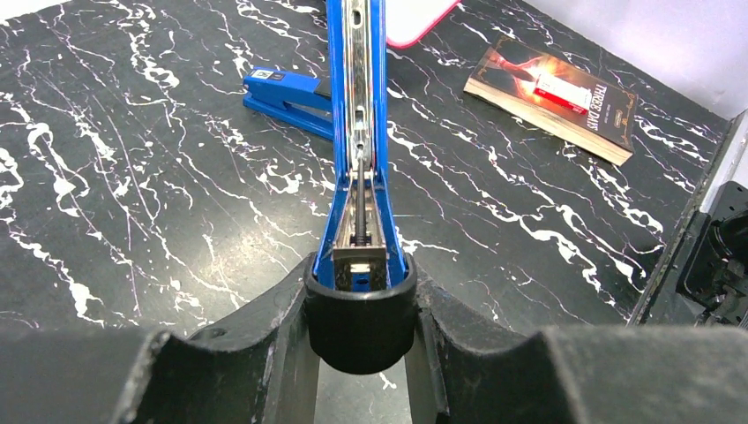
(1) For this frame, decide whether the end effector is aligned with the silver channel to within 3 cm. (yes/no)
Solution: no
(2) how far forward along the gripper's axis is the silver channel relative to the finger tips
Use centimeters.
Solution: 0.5 cm
